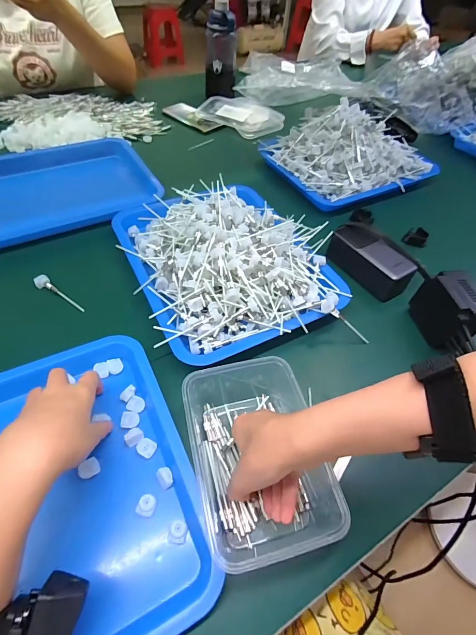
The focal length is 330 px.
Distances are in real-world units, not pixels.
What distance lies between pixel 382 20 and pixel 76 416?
1814 millimetres

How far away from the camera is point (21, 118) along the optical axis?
30.91 inches

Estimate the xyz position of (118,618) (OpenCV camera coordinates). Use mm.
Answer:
(-96, 240, 264)

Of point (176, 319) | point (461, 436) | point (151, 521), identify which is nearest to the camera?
point (461, 436)

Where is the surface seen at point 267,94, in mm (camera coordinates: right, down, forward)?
(86, -644, 955)

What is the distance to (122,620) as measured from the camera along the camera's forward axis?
0.263 meters

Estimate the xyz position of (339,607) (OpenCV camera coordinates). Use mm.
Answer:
(125, 358, 409)

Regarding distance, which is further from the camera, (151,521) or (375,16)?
(375,16)

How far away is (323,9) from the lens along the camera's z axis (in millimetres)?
1251

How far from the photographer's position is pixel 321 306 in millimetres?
429

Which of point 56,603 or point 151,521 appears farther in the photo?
point 151,521

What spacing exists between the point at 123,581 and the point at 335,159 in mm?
693

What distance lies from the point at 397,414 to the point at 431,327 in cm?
30.6

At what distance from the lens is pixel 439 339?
1.465 feet

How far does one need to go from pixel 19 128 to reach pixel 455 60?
1415 mm

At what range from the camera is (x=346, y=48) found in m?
1.232

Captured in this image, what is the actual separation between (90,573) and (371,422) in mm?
275

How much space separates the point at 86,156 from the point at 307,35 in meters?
1.248

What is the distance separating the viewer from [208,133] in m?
0.821

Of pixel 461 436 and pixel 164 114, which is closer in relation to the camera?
pixel 461 436

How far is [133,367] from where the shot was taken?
1.315 feet

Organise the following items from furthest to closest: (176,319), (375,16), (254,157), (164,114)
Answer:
1. (375,16)
2. (164,114)
3. (254,157)
4. (176,319)

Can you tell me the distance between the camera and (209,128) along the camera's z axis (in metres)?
0.832
